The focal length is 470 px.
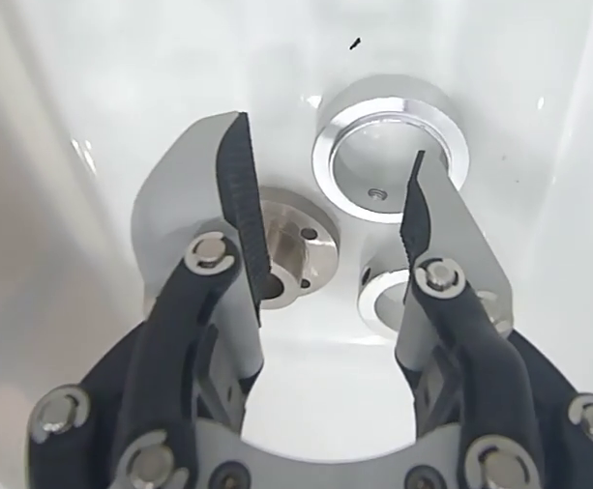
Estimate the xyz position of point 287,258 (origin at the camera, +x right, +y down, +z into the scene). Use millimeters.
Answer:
(-3, 5, 173)

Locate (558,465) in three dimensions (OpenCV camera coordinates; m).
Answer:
(0.039, 0.033, 0.071)

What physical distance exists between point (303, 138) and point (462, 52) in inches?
2.32

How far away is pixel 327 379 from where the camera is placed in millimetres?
264

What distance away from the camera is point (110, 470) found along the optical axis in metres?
0.074

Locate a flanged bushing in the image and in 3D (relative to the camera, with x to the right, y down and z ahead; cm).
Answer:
(305, 241), at (0.3, -0.1, 17.9)

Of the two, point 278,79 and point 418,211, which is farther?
point 278,79

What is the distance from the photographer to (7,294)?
6.46 inches

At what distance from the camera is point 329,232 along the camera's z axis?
17.8 cm

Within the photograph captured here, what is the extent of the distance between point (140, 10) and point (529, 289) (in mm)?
182

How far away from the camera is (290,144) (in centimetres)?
15.9

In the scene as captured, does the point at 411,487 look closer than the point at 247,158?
Yes

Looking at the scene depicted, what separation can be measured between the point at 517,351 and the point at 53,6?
15.5 centimetres

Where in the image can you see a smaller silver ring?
[387, 302]

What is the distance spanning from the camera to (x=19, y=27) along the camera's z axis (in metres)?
0.141

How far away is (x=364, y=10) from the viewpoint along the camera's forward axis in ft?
0.401

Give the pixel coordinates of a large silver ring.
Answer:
(391,109)

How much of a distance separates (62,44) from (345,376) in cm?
20.5

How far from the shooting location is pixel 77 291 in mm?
206

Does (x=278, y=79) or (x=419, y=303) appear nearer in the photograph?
(x=419, y=303)
